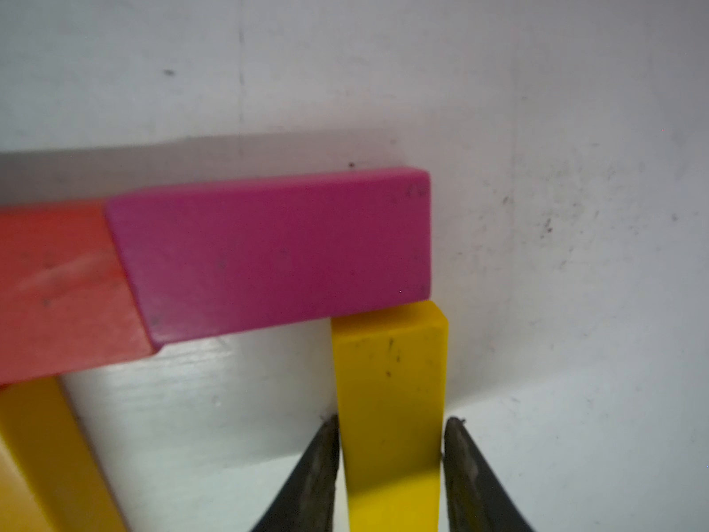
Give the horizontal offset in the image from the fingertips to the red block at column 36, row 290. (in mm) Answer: 51mm to the left
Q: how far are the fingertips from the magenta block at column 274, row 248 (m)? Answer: roughly 0.072m
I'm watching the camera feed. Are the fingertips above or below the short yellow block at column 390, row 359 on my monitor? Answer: below
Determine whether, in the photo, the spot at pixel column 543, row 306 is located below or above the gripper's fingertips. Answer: above
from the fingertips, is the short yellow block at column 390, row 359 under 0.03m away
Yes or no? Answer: no
